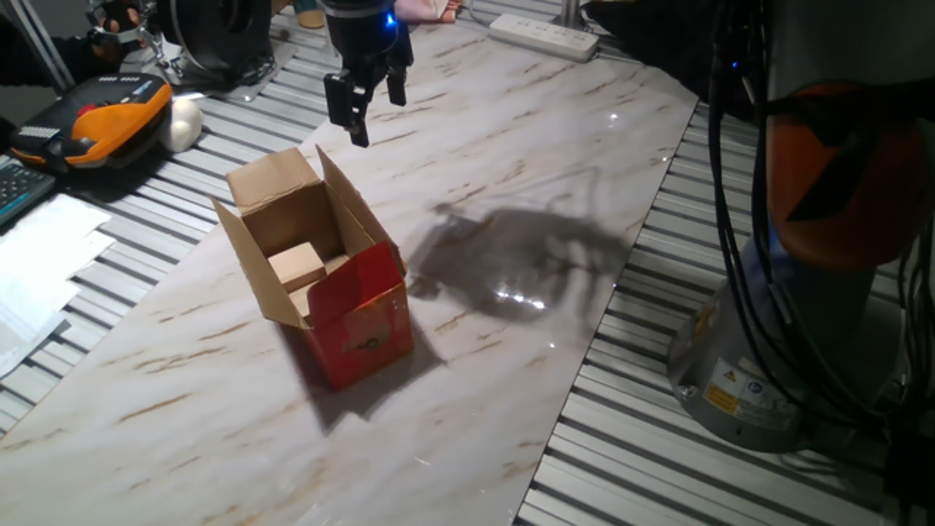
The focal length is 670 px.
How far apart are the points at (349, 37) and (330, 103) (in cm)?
7.5
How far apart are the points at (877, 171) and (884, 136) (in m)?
0.02
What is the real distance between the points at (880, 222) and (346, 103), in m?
0.52
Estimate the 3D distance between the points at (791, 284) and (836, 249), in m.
0.06
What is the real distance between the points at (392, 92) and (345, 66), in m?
0.12
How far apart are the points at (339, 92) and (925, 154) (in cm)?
53.7
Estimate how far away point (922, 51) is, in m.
0.44
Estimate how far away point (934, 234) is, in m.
0.49
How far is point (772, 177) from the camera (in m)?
0.52
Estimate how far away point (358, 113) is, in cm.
76.5
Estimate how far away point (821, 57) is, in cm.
46.4
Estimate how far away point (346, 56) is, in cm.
72.9
